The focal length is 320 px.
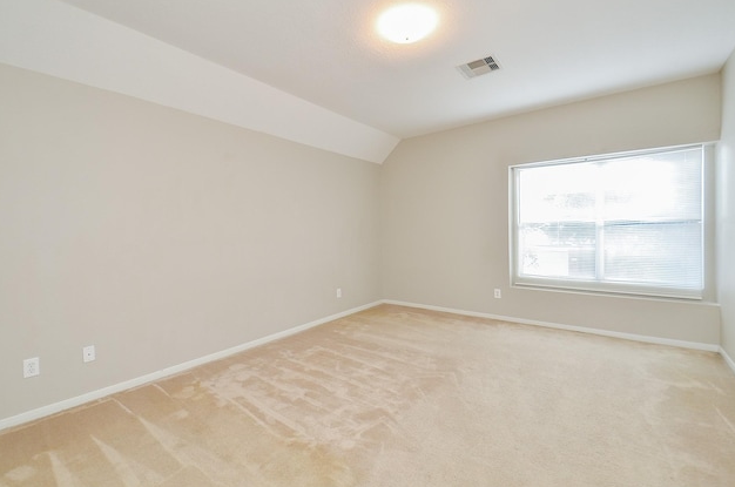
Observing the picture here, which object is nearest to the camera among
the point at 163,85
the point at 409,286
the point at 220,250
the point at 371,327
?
the point at 163,85

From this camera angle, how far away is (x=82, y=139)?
2.43 m

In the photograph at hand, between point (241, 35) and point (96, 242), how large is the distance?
1.92m

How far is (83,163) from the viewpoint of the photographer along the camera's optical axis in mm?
2434

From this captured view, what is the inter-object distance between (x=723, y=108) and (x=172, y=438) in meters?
5.26

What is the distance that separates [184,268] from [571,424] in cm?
329

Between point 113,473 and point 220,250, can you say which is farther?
point 220,250

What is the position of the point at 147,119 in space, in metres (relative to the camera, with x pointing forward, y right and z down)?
(2.77, -1.88, -1.07)

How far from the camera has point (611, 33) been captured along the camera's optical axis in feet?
7.84

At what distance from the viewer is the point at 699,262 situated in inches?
130

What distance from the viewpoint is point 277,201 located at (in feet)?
12.6

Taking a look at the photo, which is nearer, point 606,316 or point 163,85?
point 163,85

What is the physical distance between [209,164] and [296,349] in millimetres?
2090

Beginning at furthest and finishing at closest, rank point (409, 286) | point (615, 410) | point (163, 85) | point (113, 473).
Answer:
point (409, 286) > point (163, 85) > point (615, 410) > point (113, 473)

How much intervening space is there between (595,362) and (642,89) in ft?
9.50

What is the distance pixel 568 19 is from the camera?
2.22 metres

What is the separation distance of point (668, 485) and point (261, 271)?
351 cm

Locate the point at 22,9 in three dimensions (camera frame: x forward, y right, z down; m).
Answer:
(1.94, -2.06, -1.40)

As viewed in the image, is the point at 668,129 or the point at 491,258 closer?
the point at 668,129

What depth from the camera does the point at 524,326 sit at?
410cm

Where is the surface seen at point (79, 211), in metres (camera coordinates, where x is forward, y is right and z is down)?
(2.42, -2.15, -0.24)

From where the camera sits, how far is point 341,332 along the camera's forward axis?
400 cm

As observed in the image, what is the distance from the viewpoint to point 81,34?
7.14 feet
